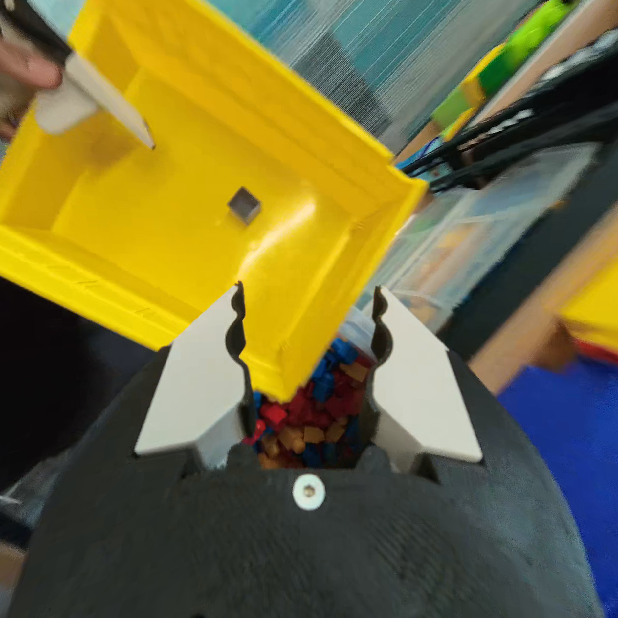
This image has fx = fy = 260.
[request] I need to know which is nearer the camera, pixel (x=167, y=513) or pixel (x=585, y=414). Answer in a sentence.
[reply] Of pixel (x=167, y=513) and pixel (x=585, y=414), nearest the camera position is pixel (x=167, y=513).
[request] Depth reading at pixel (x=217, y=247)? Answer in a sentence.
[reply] In this image, the depth of pixel (x=217, y=247) is roughly 27.8 cm.
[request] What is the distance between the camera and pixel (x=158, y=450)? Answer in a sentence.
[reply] Pixel (x=158, y=450) lies at roughly 6.1 cm from the camera.
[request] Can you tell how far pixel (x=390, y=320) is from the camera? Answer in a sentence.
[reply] The range from the camera to pixel (x=390, y=320) is 10.3 cm.
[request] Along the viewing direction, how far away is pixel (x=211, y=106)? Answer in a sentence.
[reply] The range from the camera to pixel (x=211, y=106) is 25.0 cm.
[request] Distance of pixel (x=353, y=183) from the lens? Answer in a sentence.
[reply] Measured from the camera, pixel (x=353, y=183) is 24.7 cm away.
